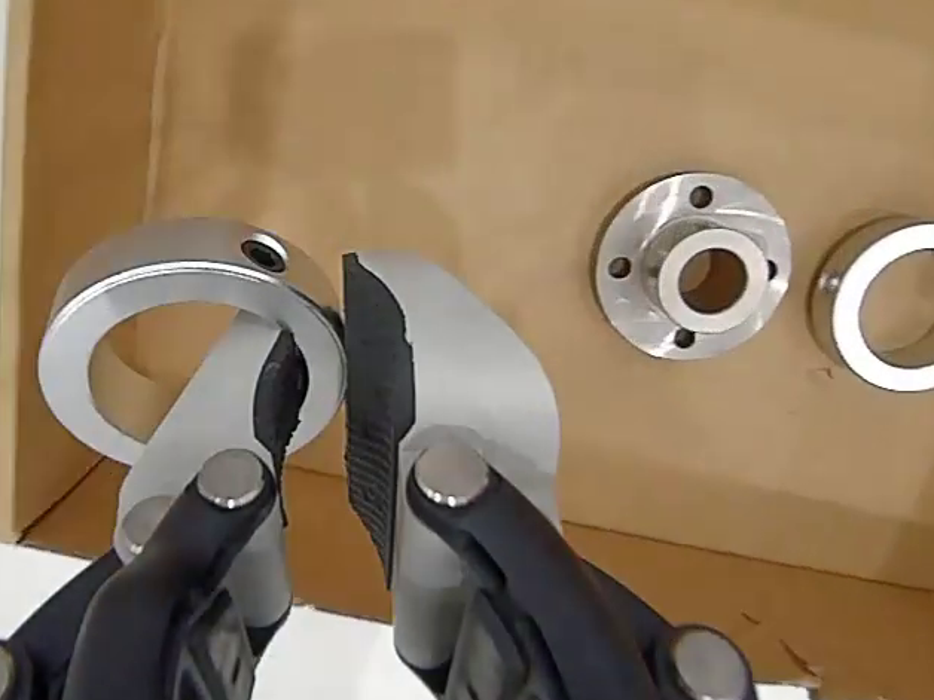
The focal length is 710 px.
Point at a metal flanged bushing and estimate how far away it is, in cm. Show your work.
Location: (693, 256)
Endpoints: (594, 265), (790, 265)
Size in the image = 790 - 594 = 196 px
Physical size ~ 5.5 cm
Distance = focal length * physical size / size in the image = 710 * 5.5 / 196 = 19.9 cm
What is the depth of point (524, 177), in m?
0.21
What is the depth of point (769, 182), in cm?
20.3
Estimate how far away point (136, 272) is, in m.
0.11
